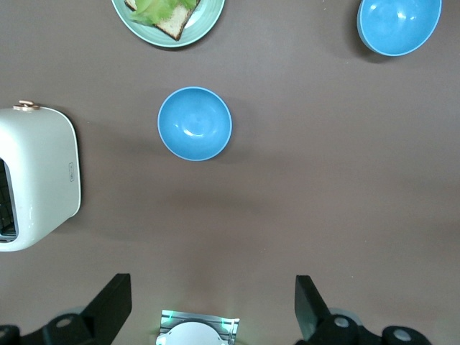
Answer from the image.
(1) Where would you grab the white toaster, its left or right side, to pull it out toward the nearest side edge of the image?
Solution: left
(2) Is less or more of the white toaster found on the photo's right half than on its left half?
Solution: less
